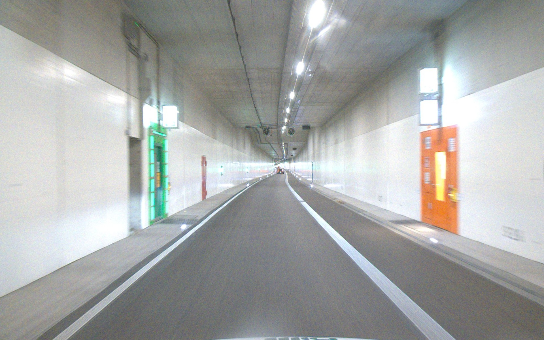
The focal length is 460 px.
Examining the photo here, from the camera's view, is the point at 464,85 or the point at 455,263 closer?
the point at 455,263

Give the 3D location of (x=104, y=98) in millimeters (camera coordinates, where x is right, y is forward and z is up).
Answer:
(-3234, 8604, 1234)

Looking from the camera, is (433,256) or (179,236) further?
(179,236)

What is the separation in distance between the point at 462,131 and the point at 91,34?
26.2 ft

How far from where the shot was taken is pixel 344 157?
26.9 meters

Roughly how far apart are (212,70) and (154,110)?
4.85m

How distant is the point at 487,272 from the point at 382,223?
6.34 meters

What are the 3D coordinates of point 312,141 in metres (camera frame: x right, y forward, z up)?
(4.09, 51.20, 2.77)

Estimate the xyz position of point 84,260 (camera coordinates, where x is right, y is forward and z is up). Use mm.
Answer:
(-3141, 7498, -1453)

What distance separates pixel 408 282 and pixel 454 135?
561cm

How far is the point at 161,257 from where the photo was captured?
7.91 m

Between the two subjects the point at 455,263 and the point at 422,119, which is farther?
the point at 422,119

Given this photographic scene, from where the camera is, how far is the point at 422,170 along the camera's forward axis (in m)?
13.2

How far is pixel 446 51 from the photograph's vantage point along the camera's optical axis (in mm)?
11413

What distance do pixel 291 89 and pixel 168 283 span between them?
15.7 metres

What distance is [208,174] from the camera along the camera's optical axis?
2309 centimetres

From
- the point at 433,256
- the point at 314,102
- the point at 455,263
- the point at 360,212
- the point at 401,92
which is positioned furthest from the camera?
the point at 314,102

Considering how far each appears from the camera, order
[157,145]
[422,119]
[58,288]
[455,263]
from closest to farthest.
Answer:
[58,288] → [455,263] → [422,119] → [157,145]

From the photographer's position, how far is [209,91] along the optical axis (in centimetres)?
2113

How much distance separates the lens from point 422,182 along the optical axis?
13145mm

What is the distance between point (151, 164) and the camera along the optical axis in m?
12.0

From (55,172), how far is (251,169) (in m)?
54.0

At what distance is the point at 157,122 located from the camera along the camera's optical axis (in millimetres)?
12673
